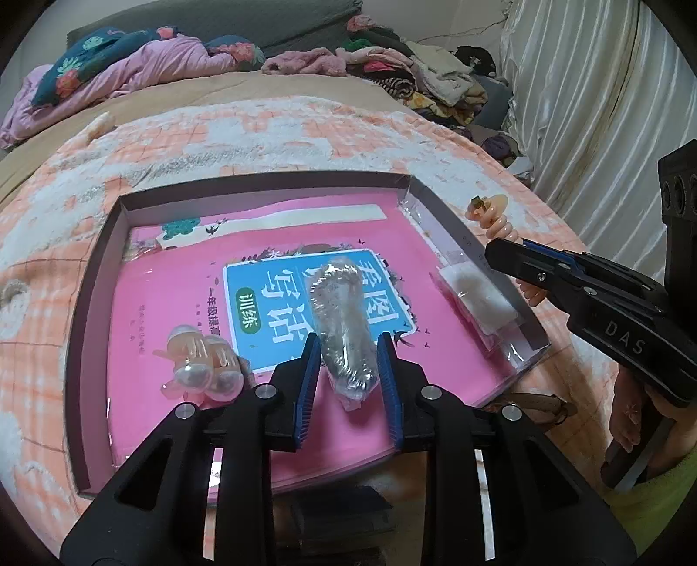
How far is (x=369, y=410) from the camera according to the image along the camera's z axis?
0.134 metres

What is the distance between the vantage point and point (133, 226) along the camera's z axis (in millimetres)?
184

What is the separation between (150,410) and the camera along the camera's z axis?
0.107 m

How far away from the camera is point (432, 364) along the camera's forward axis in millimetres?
170

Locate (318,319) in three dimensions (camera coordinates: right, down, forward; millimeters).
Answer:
(-13, 18, 113)

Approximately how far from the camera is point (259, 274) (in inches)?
7.23

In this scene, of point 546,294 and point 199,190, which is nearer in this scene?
point 546,294

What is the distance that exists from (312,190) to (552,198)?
1.576 m

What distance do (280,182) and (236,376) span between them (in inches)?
6.96

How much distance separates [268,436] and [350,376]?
0.042 m

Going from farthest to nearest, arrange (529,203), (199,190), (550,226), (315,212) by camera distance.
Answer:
(529,203) → (550,226) → (315,212) → (199,190)

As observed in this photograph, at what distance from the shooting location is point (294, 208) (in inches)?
9.57

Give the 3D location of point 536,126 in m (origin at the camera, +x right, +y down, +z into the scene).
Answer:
(1.213, -0.968, 1.204)

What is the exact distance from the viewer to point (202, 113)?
42.1 centimetres

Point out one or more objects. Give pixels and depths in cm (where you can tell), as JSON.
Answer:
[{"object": "clear plastic packet", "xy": [342, 322]}, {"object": "pink book", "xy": [174, 305], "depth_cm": 15.4}, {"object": "shallow box", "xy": [94, 279]}, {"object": "coil", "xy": [497, 222], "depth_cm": 13.8}]

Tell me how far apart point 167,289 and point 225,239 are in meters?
0.065

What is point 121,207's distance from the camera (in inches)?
6.50

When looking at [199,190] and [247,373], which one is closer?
[247,373]
